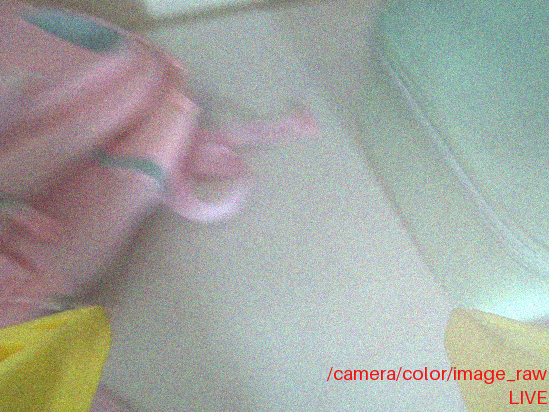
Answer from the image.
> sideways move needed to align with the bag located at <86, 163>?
From here, 128 mm left.
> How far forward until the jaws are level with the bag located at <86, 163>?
143 mm forward.
